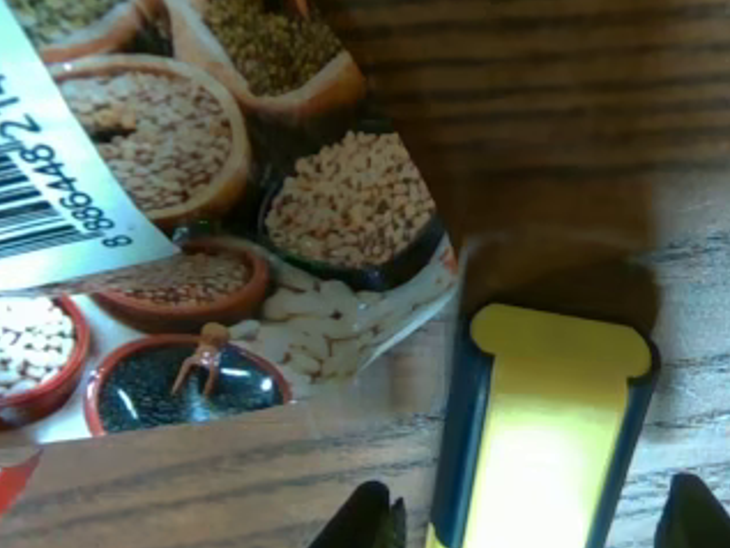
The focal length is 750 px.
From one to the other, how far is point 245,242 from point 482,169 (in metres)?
0.03

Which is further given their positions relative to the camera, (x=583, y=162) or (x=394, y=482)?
(x=394, y=482)

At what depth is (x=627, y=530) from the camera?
112 millimetres

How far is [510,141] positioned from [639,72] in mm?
16

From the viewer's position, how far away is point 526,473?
8.8 cm

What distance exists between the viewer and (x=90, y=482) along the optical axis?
13.3 cm

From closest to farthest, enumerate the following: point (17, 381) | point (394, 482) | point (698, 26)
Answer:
1. point (698, 26)
2. point (17, 381)
3. point (394, 482)

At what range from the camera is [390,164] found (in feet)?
0.26

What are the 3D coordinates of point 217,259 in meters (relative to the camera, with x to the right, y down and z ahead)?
(-0.014, -0.002, 0.079)

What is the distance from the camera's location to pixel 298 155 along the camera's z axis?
0.07 metres

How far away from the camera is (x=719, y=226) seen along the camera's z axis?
8.2 cm

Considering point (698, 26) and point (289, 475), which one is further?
point (289, 475)

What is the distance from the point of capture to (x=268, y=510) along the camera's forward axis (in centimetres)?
12.7

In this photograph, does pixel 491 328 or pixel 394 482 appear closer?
pixel 491 328

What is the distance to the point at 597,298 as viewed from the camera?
9.1 centimetres

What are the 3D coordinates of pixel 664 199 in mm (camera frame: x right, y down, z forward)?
(35, -9, 82)

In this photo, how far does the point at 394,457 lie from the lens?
0.374ft

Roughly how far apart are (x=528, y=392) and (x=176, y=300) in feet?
0.13

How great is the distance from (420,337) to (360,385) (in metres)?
0.01

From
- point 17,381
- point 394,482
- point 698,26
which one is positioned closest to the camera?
point 698,26

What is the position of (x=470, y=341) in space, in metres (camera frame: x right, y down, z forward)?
(0.013, 0.008, 0.089)

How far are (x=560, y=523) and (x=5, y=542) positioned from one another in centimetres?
10.5

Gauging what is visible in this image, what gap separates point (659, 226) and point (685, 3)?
0.03 meters
